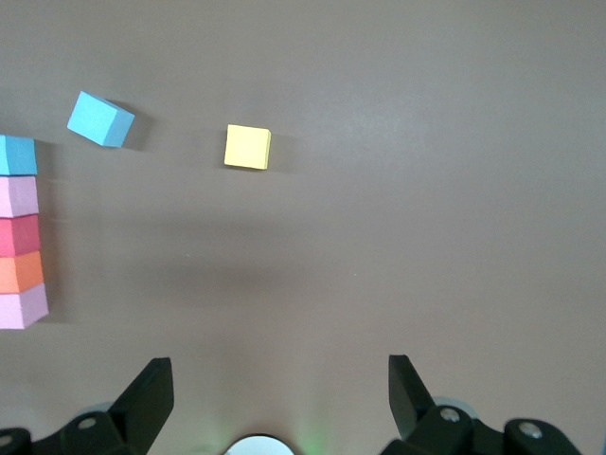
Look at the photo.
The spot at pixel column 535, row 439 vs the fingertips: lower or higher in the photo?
Lower.
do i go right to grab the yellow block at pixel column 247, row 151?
No
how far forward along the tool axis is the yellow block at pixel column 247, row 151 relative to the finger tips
Approx. 414 mm.
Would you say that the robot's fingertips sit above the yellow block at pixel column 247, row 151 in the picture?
No.
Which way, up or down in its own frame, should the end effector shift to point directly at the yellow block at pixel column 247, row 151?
Up.
